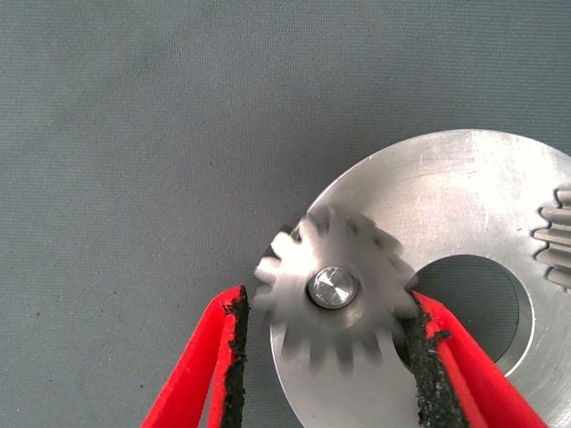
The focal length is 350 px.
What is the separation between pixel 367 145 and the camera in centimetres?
12.4

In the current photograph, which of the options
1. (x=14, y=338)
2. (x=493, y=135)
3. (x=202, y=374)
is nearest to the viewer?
(x=202, y=374)

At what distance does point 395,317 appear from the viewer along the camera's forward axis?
0.090 m

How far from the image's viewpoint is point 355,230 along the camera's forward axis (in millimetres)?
102

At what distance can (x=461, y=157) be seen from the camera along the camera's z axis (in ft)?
0.364

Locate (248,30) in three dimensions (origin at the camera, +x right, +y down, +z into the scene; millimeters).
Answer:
(-15, -65, 120)

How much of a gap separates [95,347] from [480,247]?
0.474ft

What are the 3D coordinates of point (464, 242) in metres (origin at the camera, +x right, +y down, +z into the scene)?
(0.058, 0.008, 0.116)

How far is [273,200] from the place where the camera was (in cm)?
12.5

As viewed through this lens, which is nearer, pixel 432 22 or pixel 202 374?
pixel 202 374

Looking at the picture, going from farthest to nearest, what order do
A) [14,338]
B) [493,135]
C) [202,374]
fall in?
[14,338]
[493,135]
[202,374]

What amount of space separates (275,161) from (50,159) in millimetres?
81

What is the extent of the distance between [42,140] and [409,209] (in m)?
0.131

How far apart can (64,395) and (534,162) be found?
0.189 metres

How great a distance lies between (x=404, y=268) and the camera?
9.4cm

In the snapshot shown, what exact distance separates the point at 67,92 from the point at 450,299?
158 millimetres

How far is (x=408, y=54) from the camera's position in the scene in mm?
120

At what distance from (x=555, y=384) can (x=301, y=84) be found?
138mm

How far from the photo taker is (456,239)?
116 millimetres

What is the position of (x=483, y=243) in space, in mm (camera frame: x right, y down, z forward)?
(64, 9, 116)

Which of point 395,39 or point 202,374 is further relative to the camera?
point 395,39

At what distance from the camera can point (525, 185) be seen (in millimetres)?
112
